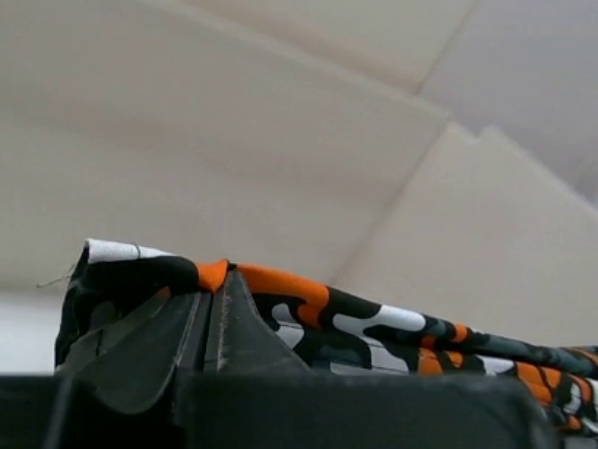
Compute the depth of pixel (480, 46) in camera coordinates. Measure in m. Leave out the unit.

1.099

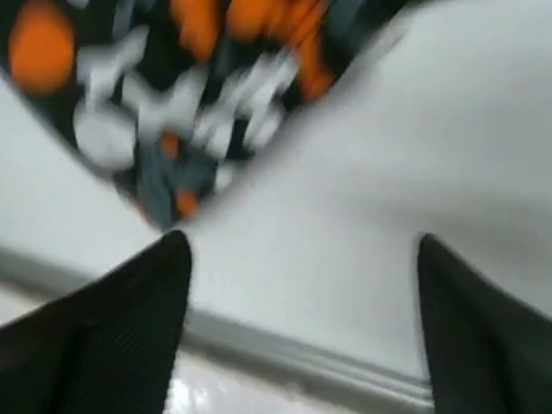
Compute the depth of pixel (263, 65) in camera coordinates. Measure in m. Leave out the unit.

0.235

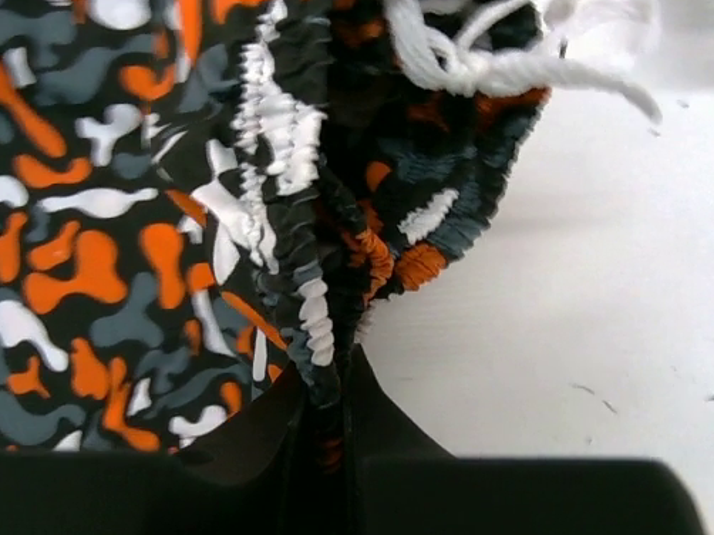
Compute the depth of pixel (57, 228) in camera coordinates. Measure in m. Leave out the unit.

0.340

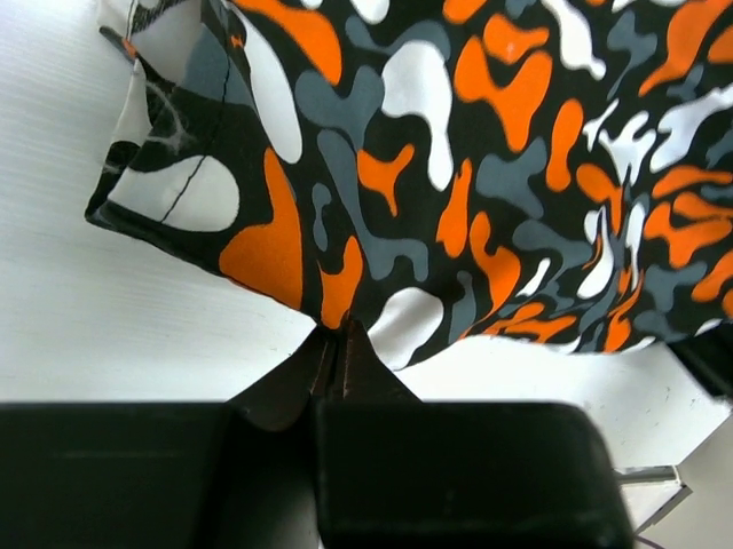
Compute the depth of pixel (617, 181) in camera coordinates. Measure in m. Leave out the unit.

0.294

